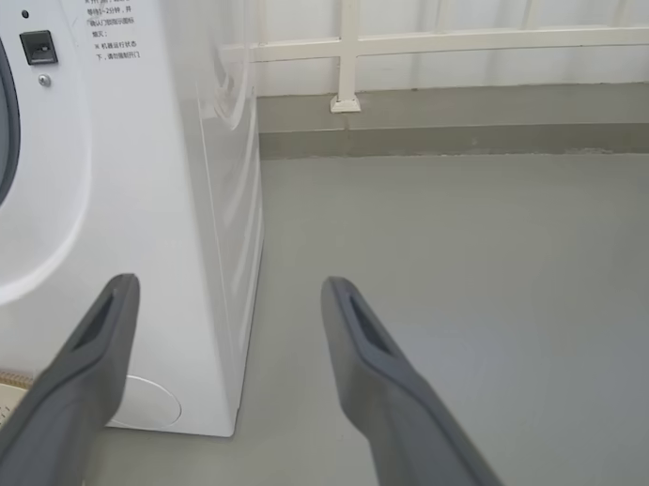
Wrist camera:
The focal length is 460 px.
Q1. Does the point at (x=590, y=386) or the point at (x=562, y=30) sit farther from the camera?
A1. the point at (x=562, y=30)

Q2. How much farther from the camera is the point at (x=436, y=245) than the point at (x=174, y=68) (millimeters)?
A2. 582 millimeters

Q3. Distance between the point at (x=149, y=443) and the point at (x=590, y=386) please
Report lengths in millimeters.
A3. 519 millimeters

